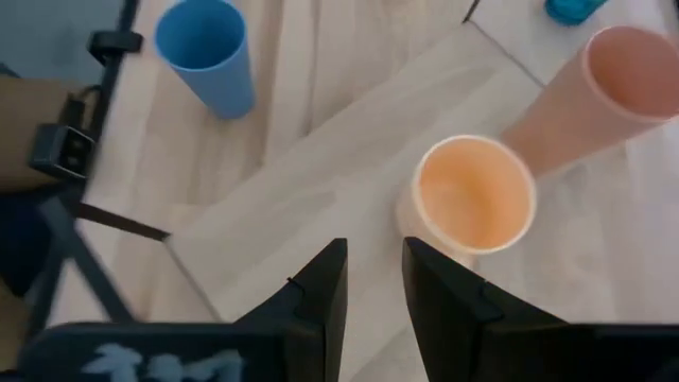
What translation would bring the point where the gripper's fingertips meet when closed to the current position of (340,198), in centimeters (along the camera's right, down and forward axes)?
(-1.2, -1.3, 21.6)

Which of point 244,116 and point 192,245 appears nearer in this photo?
point 192,245

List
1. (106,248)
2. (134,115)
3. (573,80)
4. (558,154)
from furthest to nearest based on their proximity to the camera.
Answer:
(134,115) → (106,248) → (558,154) → (573,80)

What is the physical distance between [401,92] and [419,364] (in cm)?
27.2

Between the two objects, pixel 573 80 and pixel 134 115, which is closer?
pixel 573 80

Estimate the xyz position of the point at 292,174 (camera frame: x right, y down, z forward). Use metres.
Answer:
(-0.047, -0.018, 0.331)

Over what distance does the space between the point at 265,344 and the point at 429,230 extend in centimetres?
20.9

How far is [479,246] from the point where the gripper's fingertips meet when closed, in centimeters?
15.8

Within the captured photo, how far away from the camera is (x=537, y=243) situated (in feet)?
1.198

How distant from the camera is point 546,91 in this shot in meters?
0.275

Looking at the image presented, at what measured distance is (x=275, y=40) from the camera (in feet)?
1.401

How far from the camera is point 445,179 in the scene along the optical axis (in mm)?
310

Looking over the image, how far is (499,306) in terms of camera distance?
0.063 meters

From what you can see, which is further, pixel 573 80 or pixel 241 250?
pixel 241 250

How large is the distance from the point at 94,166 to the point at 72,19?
1499 mm

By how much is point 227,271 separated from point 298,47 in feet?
0.928

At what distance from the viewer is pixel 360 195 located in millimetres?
327

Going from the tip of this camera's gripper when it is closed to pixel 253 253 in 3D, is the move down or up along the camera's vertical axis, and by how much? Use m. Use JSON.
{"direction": "down", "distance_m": 0.035}

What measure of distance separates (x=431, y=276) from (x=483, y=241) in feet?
0.647

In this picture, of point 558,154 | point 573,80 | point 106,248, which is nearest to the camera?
point 573,80

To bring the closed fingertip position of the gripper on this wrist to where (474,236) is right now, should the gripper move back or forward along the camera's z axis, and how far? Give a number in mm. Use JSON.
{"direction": "forward", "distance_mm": 167}

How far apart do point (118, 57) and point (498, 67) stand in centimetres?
44.4

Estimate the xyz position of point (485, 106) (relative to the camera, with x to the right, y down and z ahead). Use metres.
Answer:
(0.152, -0.091, 0.361)

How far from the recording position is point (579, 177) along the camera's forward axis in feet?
1.279

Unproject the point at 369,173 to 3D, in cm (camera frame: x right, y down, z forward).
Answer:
(2.8, -1.9, 33.4)

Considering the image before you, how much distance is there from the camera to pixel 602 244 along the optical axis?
14.47 inches

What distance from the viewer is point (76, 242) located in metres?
0.173
